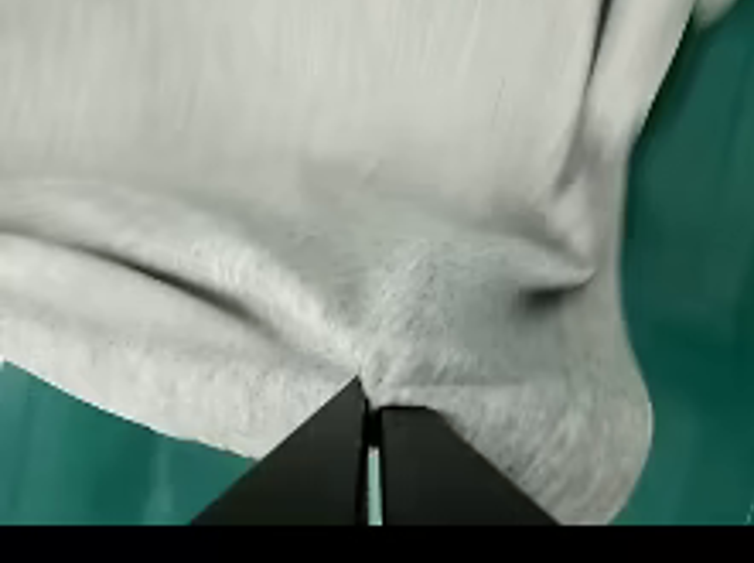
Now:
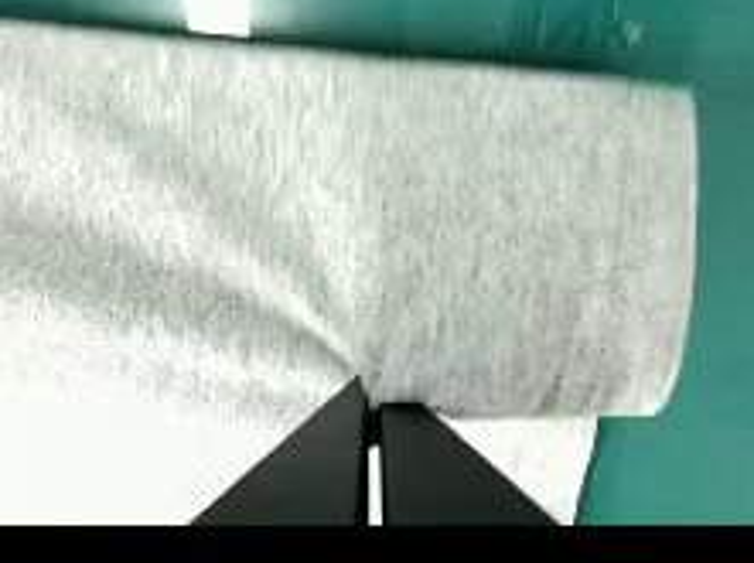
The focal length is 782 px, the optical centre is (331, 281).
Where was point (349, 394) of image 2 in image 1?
on the gripper
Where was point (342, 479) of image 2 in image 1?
on the gripper
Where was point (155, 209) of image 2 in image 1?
out of view
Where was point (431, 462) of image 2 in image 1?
on the gripper
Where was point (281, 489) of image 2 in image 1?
on the gripper
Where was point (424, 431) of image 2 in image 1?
on the gripper
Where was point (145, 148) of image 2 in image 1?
out of view
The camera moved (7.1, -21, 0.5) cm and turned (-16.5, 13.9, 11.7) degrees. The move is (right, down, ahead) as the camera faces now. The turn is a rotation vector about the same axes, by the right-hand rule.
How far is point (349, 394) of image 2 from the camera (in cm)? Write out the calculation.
Match in image 1: it moves with the camera, so can't triangulate
Depth by eye: about 15.5 cm
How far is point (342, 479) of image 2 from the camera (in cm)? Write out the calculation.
Match in image 1: it moves with the camera, so can't triangulate
Depth by eye: about 11.9 cm
